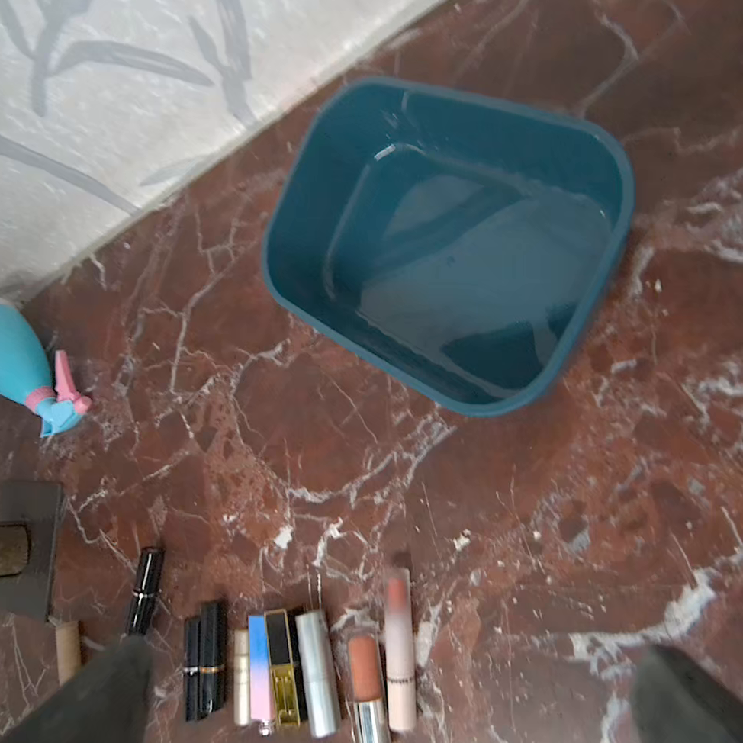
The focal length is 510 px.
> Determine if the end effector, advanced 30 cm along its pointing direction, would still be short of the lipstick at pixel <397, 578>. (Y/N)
N
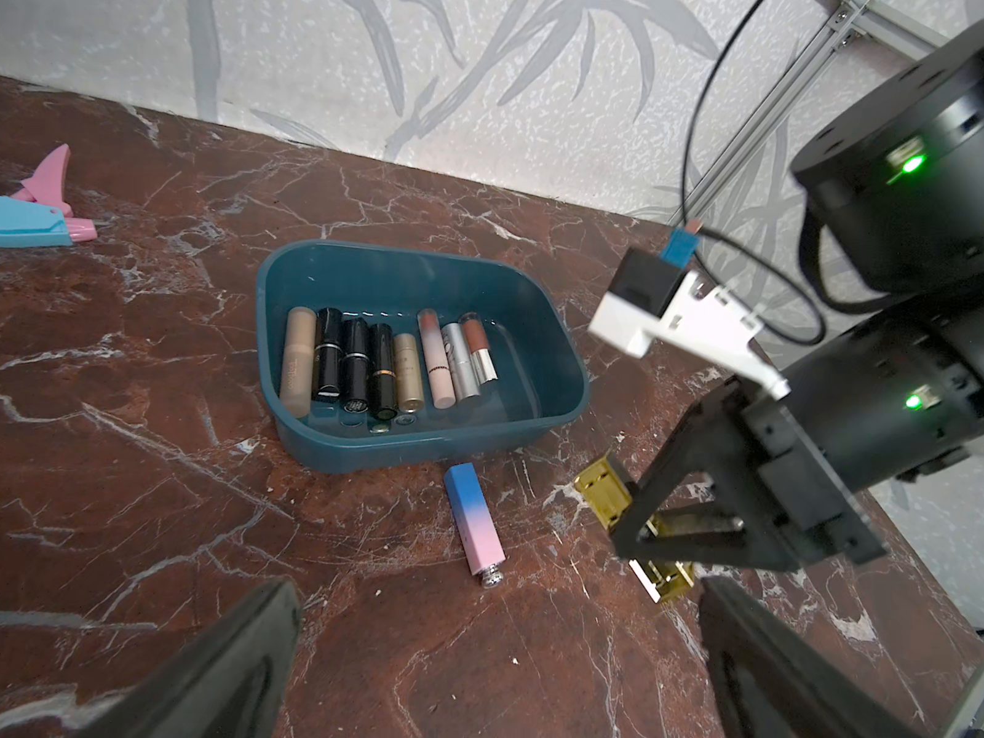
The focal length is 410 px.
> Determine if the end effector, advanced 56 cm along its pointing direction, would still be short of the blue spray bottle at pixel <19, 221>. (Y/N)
N
